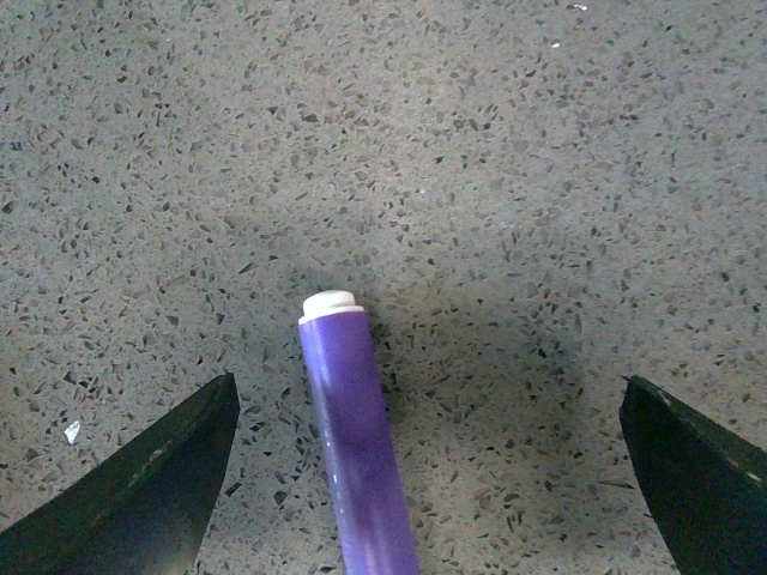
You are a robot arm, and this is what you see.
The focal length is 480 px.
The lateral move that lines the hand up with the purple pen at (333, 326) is 19 millimetres left.
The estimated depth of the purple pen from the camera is 103 millimetres.
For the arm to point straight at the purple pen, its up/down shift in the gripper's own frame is 12 millimetres up.
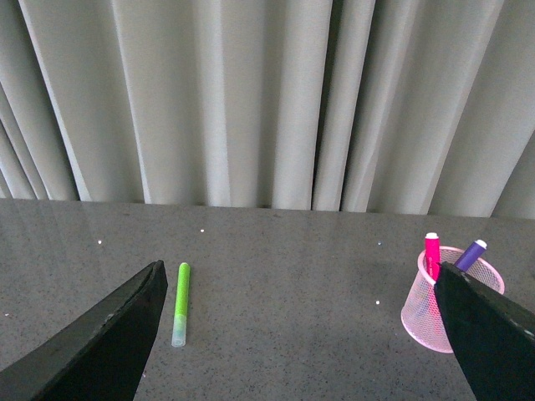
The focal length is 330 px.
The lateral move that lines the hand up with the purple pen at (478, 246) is 227 millimetres right.
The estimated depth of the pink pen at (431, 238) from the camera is 364 millimetres.
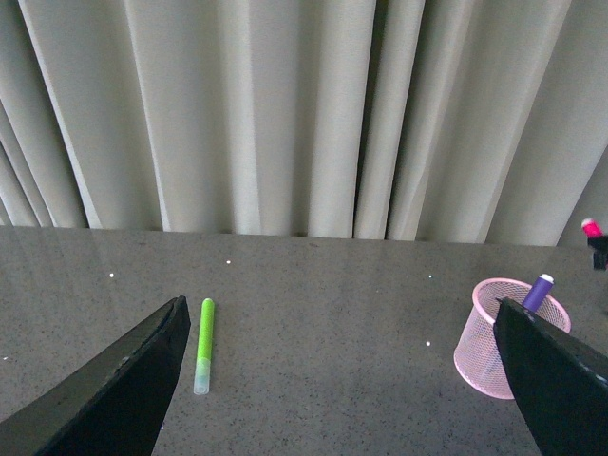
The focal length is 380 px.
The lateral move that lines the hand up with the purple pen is 239 millimetres right.
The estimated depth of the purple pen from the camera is 387 millimetres.
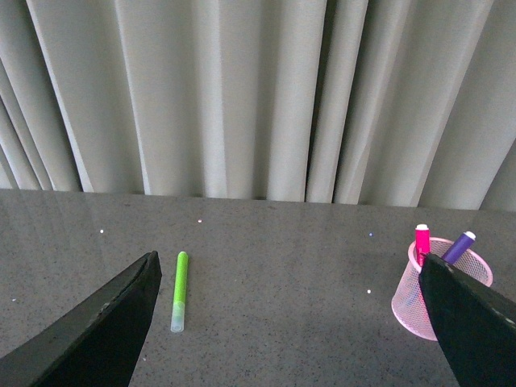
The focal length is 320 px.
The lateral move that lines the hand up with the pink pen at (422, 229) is 183 millimetres right.
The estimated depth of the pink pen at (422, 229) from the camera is 372 millimetres.
